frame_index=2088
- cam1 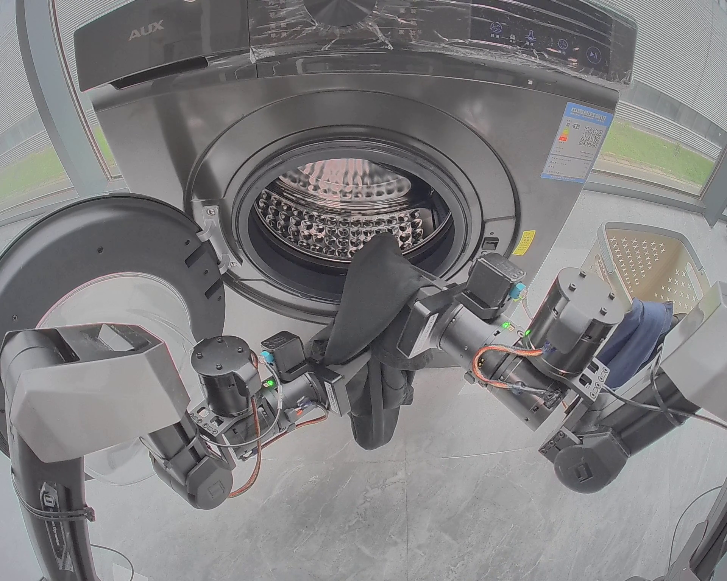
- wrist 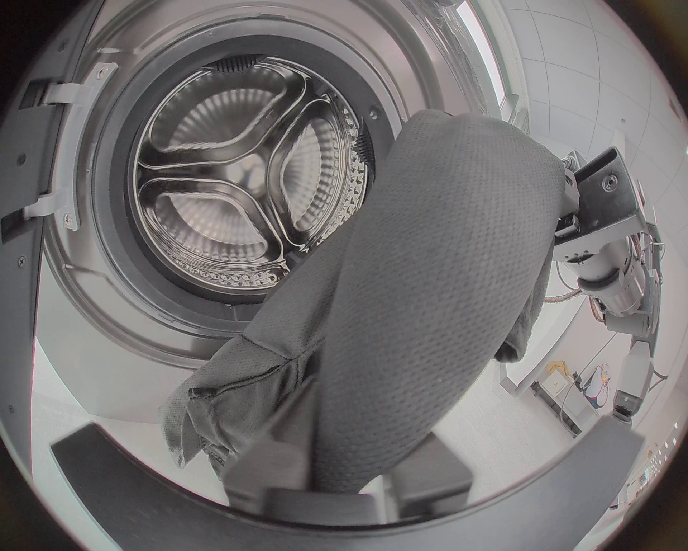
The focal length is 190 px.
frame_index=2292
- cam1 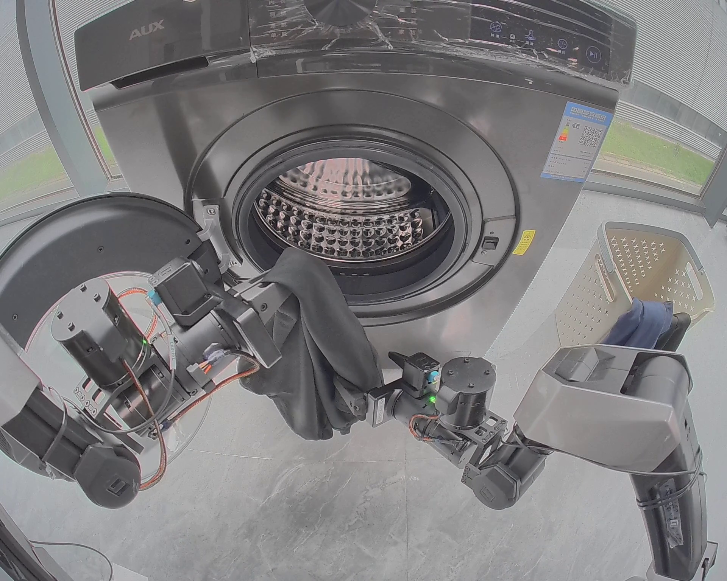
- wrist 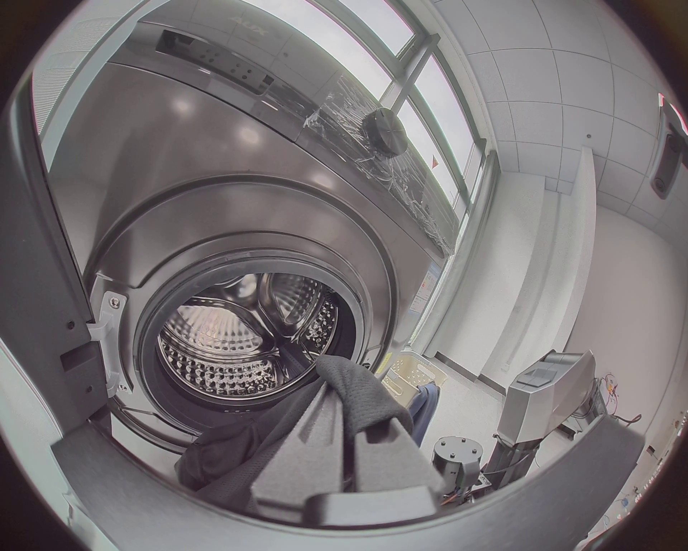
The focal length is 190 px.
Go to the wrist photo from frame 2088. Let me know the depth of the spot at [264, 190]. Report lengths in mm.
383
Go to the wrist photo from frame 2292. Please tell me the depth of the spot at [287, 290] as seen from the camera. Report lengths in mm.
535
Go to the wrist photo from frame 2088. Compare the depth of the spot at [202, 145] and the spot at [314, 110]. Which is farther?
spot at [314, 110]
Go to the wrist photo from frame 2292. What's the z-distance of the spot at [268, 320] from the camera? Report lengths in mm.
517
